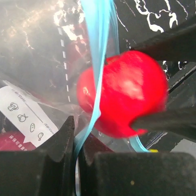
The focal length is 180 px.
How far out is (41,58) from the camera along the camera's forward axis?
25.6cm

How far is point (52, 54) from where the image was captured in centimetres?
26.2

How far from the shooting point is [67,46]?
270mm

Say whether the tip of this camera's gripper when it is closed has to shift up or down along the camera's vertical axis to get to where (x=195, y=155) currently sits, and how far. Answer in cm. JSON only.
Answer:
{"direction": "down", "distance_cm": 12.4}

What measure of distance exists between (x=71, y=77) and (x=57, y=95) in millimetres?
37

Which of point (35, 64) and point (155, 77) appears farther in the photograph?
point (35, 64)

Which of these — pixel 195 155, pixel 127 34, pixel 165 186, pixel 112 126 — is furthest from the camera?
pixel 195 155

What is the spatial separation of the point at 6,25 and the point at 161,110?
22.2cm

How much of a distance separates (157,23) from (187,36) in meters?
0.23

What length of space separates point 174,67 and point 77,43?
21.5cm

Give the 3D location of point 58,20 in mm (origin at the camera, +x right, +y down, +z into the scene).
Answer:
(-59, -116, 258)

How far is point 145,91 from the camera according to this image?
12.6 cm

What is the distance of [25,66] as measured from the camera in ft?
0.81

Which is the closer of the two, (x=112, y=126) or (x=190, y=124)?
(x=190, y=124)

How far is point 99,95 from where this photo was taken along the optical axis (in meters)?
0.12

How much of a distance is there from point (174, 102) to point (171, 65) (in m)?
0.08

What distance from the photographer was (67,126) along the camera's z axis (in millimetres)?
115

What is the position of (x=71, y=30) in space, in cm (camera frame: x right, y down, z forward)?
(-4.2, -10.3, 26.9)

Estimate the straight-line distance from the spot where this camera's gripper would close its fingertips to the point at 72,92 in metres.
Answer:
0.14

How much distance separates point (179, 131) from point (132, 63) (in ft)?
0.20

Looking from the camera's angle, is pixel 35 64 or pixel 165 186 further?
pixel 35 64

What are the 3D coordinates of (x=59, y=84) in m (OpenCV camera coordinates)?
(-0.061, -0.021, 0.276)

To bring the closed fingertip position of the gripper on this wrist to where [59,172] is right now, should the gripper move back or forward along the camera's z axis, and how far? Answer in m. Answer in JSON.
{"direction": "back", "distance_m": 0.104}

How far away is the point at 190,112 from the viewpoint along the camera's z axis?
111 mm

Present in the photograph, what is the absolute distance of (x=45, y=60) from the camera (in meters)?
0.26

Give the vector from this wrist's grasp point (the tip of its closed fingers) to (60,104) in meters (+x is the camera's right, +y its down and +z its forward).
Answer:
(-0.042, -0.008, 0.131)

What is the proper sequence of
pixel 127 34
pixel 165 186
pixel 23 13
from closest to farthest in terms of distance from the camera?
1. pixel 165 186
2. pixel 23 13
3. pixel 127 34
